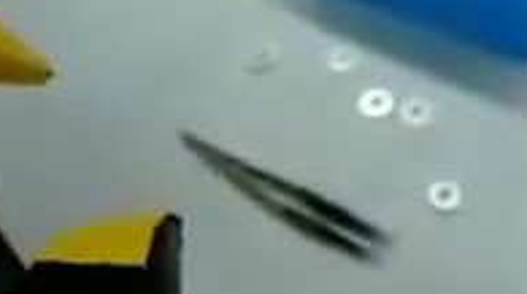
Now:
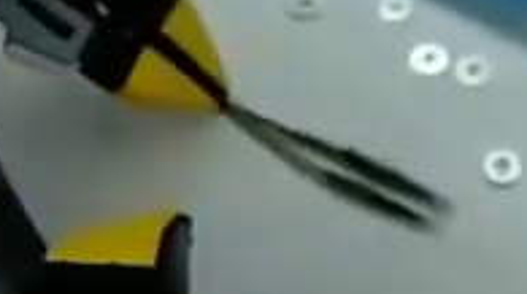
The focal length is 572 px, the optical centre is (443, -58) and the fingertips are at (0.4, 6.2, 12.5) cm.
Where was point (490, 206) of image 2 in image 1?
[435, 232]
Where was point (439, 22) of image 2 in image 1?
[383, 71]
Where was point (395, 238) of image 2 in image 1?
[348, 267]
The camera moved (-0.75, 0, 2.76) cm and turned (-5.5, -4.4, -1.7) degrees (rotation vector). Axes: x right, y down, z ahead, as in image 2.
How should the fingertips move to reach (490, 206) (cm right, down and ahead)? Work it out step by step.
In image 1: (435, 232)
Lens distortion: too large to triangulate
Depth by eye: about 20.4 cm
Right of the camera: about 1.8 cm
Down from the camera: about 10.2 cm
From the fingertips = (right, down, depth) - fingertips = (1.8, 10.2, 20.4) - (0.4, 6.2, 12.5) = (1.4, 4.0, 7.9) cm
Between the fingers? no
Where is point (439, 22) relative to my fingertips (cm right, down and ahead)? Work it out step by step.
In image 1: (383, 71)
Lens distortion: too large to triangulate
Depth by eye: about 26.9 cm
Right of the camera = (x - centre x) * depth / focal length = (439 - 443) * 26.9 / 572 = -0.2 cm
Down from the camera = (y - centre y) * depth / focal length = (22 - (-58)) * 26.9 / 572 = 3.8 cm
From the fingertips = (right, down, depth) - fingertips = (-0.2, 3.8, 26.9) - (0.4, 6.2, 12.5) = (-0.6, -2.4, 14.4) cm
Between the fingers? no
